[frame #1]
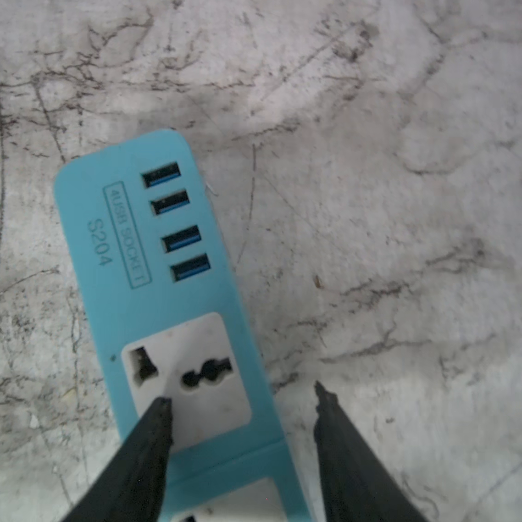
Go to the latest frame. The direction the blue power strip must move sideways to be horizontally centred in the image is right.
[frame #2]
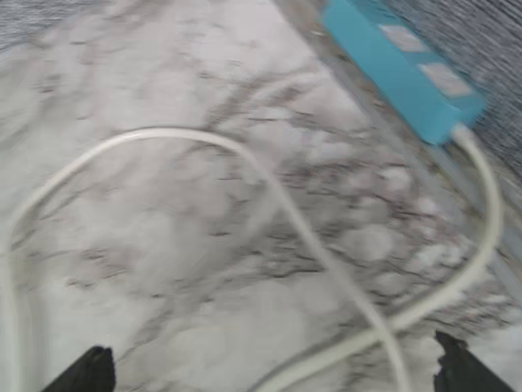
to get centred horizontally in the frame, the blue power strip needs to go left.
